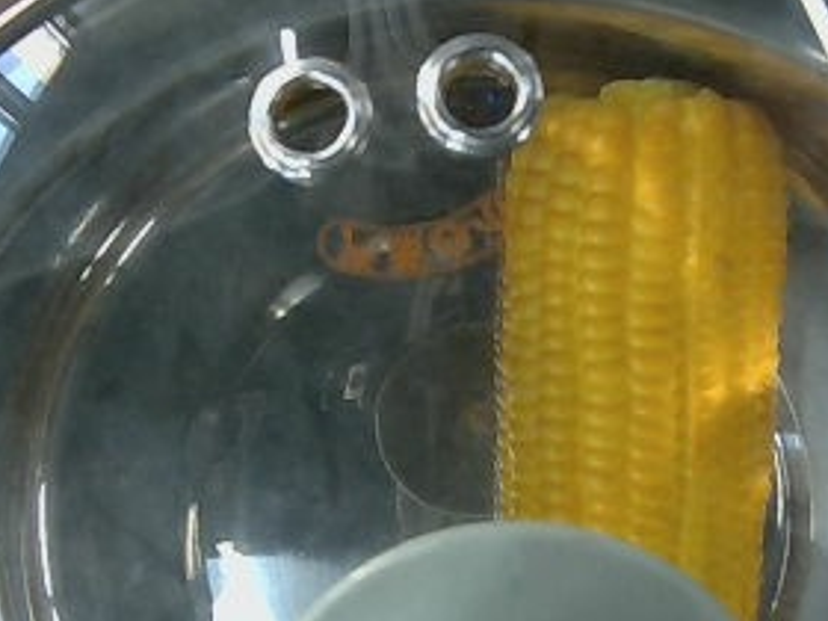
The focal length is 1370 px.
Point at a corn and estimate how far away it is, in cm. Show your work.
Pixel: (643, 220)
Edges: (498, 340), (775, 359)
Size in the image = √((775 − 498)² + (359 − 340)²) = 278 px
Physical size ≈ 4.9 cm
Distance from the camera = focal length × physical size ÷ size in the image = 1370 × 4.9 ÷ 278 = 24.1 cm
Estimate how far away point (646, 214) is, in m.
0.225
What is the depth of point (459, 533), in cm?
16.9
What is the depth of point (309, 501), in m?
0.281
